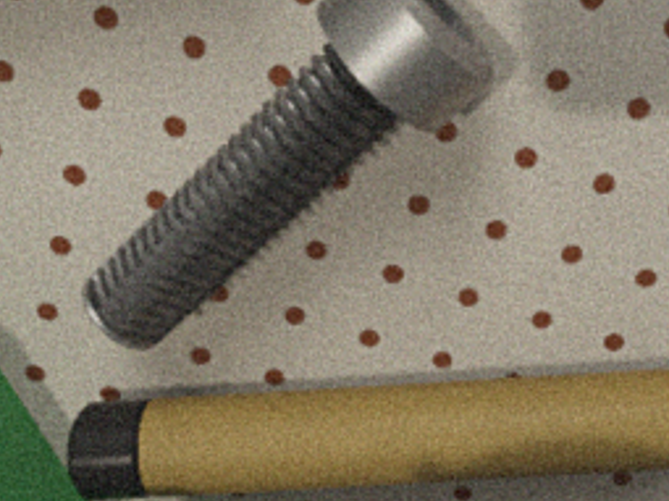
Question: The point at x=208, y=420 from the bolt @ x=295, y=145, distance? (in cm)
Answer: 4 cm

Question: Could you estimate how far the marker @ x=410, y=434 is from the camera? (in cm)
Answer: 12 cm

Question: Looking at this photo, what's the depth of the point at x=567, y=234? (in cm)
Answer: 12 cm

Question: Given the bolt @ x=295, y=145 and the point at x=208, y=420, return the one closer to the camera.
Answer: the bolt @ x=295, y=145

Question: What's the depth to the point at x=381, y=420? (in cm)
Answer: 12 cm

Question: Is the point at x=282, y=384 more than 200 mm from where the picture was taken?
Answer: no

